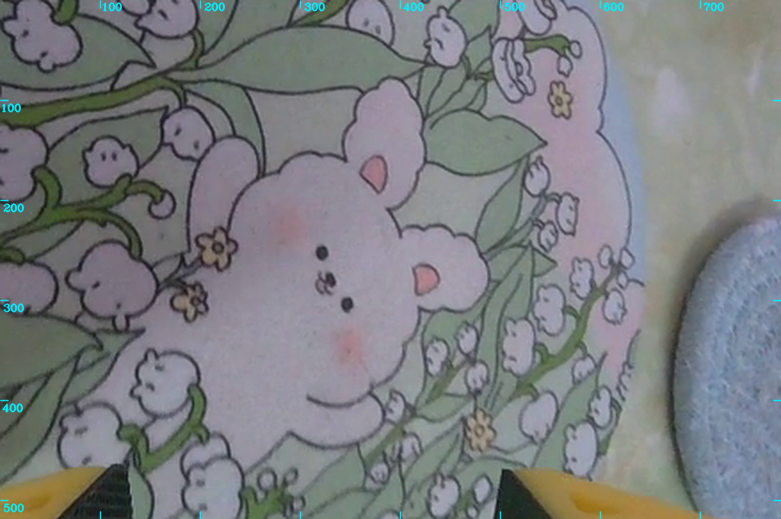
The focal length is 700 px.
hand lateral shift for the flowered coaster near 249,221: 0.4 inches to the left
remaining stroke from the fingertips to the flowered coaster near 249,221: 1.7 inches
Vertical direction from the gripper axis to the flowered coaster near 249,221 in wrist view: up
